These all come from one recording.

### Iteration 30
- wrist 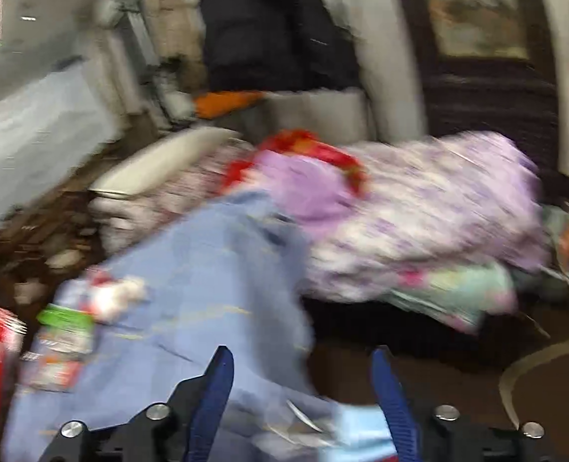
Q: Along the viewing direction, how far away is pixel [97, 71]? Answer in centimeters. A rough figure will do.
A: approximately 240 cm
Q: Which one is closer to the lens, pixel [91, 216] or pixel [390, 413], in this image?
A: pixel [390, 413]

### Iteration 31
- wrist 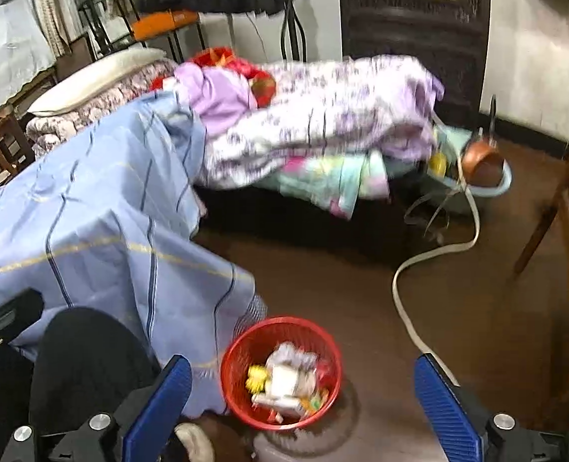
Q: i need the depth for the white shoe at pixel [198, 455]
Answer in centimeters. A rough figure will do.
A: approximately 48 cm
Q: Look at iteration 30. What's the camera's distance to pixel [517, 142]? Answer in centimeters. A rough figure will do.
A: approximately 89 cm
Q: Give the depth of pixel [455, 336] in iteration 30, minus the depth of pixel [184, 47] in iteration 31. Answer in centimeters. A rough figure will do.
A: -95 cm
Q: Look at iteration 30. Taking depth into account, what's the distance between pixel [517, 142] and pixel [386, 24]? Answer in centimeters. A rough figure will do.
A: approximately 79 cm
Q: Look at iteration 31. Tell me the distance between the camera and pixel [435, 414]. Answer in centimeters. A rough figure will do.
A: approximately 8 cm
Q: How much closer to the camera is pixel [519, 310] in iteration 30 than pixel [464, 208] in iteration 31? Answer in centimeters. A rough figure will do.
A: 15 cm
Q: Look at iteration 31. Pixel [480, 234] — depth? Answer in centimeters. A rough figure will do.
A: approximately 83 cm
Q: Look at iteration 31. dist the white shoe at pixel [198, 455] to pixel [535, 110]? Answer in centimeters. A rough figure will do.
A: approximately 186 cm
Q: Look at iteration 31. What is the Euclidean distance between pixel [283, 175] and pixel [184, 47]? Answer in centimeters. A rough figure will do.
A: approximately 159 cm
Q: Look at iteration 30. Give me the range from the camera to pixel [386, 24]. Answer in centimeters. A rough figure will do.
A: approximately 116 cm
